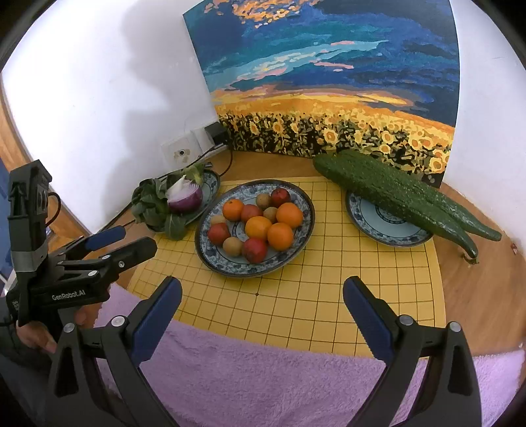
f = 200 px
<question>A pointer held at the cucumber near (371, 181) should indicate the orange near (280, 236). Which way in the image does it aim horizontally, right or left?</question>
<answer>Left.</answer>
<question>Suppose this picture is shown in a mirrored, selfie-style preview. Does the cucumber appear on the right or left side of the orange near (280, 236)?</question>
<answer>Left.</answer>
<question>Starting from the middle of the photo, should the arm slide left or right to touch the small plate near (377, 223)?</question>
<answer>Right.</answer>
<question>Sweeping sideways from the photo's centre, which direction gets you to the small plate near (377, 223) before you hit the edge, left or right?</question>
<answer>Right.</answer>
